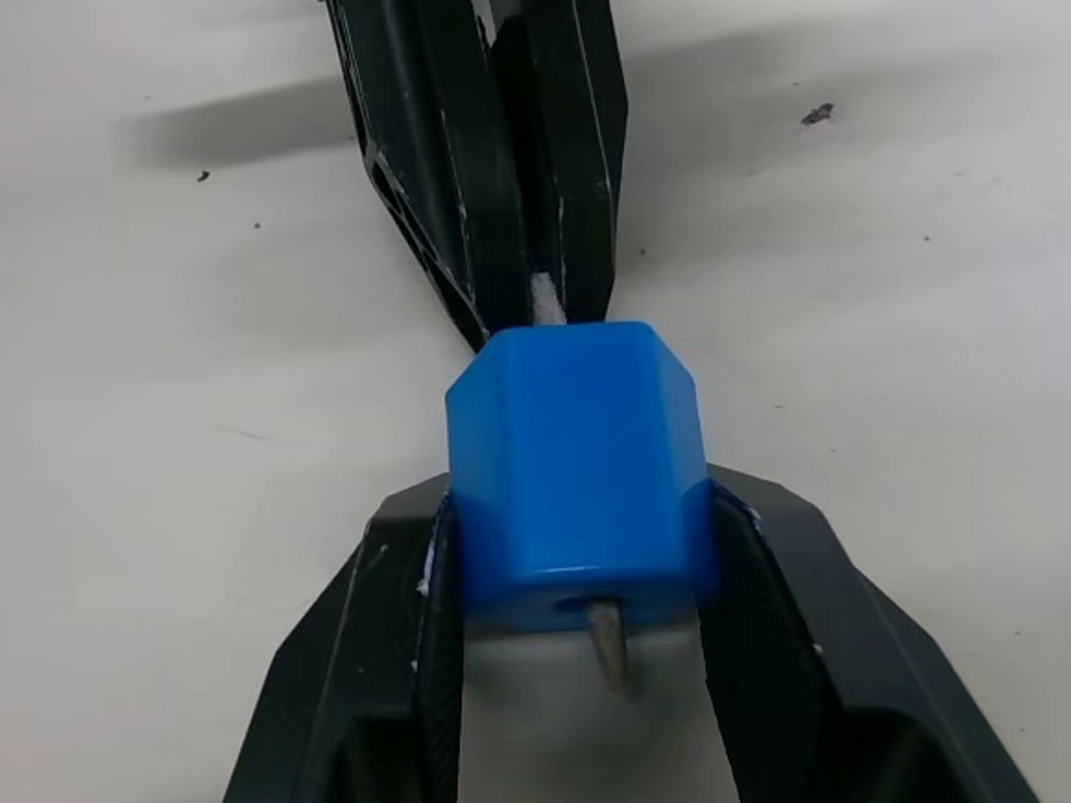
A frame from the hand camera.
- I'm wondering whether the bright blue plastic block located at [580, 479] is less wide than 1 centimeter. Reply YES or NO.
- NO.
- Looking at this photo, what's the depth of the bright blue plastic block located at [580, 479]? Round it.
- ~3 inches.
